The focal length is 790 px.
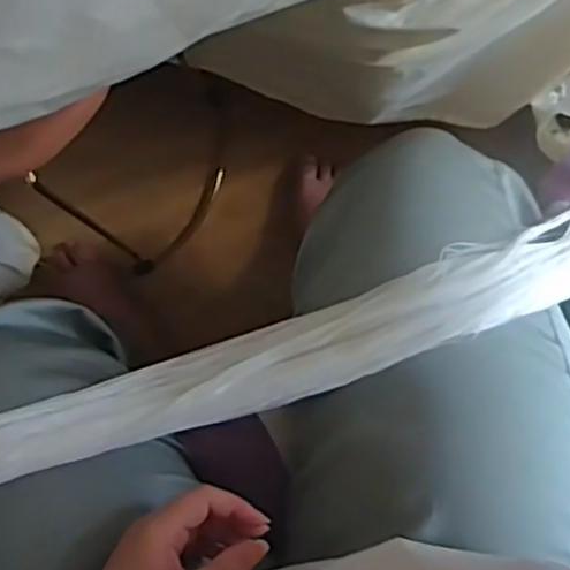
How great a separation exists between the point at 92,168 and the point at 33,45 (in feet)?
1.948

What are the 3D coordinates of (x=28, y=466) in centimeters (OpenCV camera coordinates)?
(-17.2, 12.2, 51.6)

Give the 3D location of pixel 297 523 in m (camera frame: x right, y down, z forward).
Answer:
(0.009, 0.175, 0.572)

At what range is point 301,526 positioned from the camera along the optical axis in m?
0.567

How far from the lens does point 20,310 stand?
61.7cm

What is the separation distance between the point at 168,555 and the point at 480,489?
0.198 m

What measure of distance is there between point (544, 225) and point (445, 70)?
0.348m

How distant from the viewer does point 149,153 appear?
1.052 metres

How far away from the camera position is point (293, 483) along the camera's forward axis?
0.587 meters

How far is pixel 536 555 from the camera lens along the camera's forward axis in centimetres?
49.0

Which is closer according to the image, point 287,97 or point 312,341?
point 312,341

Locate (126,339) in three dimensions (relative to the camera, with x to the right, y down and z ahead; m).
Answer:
(-0.224, 0.077, 1.102)

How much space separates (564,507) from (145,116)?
734 mm

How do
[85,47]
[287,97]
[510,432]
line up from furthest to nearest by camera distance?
[287,97], [510,432], [85,47]

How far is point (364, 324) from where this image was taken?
0.520 meters

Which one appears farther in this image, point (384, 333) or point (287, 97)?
point (287, 97)

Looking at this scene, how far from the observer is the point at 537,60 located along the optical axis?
33.38 inches

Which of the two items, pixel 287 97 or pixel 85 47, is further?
pixel 287 97

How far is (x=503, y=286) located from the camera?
20.18 inches

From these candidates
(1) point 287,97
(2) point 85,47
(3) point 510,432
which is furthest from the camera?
(1) point 287,97

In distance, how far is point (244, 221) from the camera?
1.118 m

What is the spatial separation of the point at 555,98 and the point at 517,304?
0.479m

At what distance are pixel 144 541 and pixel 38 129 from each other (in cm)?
34.9
